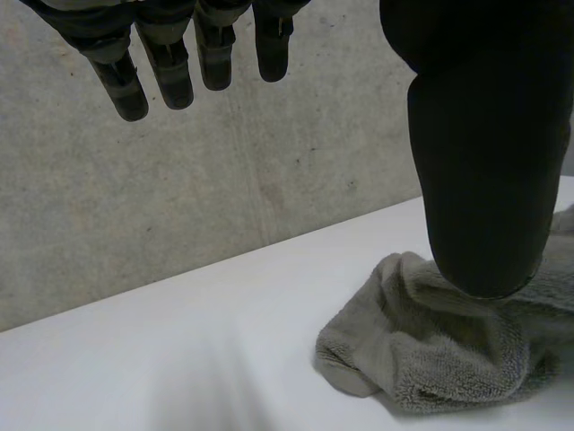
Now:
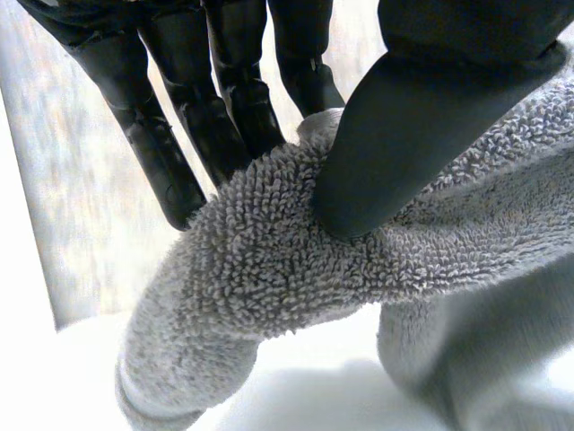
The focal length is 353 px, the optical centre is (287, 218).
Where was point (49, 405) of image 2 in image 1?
out of view
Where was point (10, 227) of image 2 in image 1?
out of view
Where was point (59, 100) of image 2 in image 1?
out of view
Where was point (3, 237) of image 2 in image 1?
out of view
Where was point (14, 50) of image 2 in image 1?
out of view
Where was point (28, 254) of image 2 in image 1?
out of view
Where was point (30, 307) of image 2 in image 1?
out of view
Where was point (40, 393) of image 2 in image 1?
out of view
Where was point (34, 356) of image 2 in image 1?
out of view
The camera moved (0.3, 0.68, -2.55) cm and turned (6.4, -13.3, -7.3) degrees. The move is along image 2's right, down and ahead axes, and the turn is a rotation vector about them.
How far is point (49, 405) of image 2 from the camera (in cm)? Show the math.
In image 1: out of view, so can't triangulate
Estimated depth: about 43.0 cm
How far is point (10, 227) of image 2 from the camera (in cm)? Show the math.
In image 1: out of view, so can't triangulate
Estimated depth: about 58.3 cm
